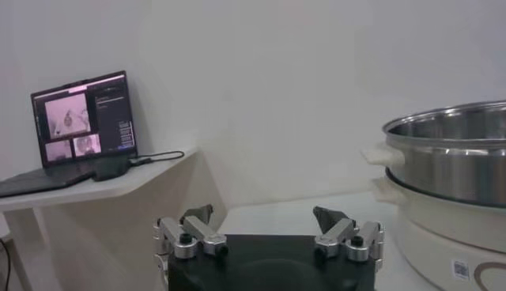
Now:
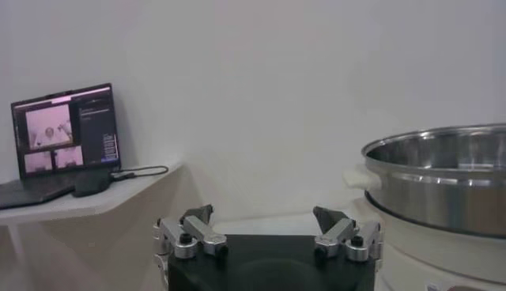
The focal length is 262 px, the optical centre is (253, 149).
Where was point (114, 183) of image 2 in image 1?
[132, 168]
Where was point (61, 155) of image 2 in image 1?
[80, 143]
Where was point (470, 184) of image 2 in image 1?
[503, 154]
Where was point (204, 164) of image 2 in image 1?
[218, 149]
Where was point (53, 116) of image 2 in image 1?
[71, 106]
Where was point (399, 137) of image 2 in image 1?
[423, 115]
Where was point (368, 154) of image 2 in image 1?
[389, 131]
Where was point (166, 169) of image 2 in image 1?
[182, 154]
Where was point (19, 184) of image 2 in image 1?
[42, 171]
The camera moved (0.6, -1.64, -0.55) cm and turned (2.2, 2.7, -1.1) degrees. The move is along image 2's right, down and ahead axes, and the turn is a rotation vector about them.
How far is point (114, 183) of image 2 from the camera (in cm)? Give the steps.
Match in image 1: (132, 168)
Lens distortion: small
Corrected for the turn = (132, 168) rotated by (-2.2, -2.7, 1.1) degrees = (116, 176)
Disparity in y = 176 − 183 = -7 px, too small to triangulate
Depth by eye ≈ 58.9 cm
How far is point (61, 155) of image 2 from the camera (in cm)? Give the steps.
Match in image 1: (80, 143)
Lens distortion: small
Corrected for the turn = (80, 143) rotated by (-2.2, -2.7, 1.1) degrees = (62, 149)
Disparity in y = 149 − 155 = -6 px, too small to triangulate
Depth by eye ≈ 78.8 cm
